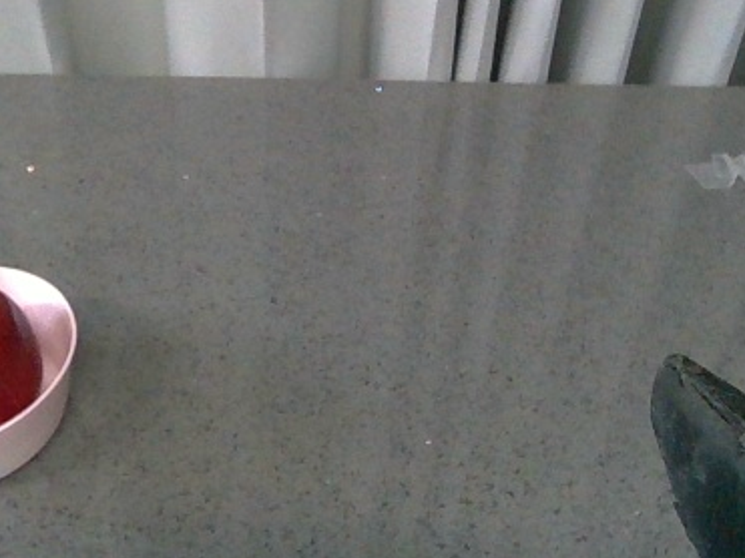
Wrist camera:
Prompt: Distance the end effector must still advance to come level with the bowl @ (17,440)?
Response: 7.0 inches

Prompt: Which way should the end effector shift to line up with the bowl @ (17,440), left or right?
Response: Left

